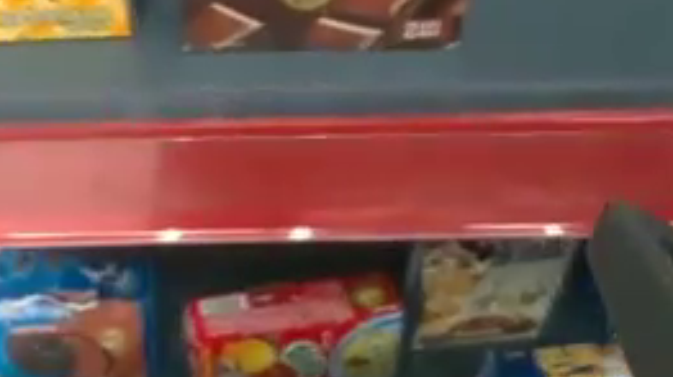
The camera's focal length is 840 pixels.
**Question:** Please give distance of pixel <666, 55> from pixel <437, 303>. [cm] Leave out the unit.
**Answer:** 36.0

**Question:** Estimate, in the real 3D scene, the distance from pixel <497, 37> to pixel <301, 57>. [cm] Leave out the unit.
**Answer:** 6.0

**Question:** Tell me the distance from the viewpoint to pixel <666, 55>. [cm] Leave out the unit.
**Answer:** 27.5

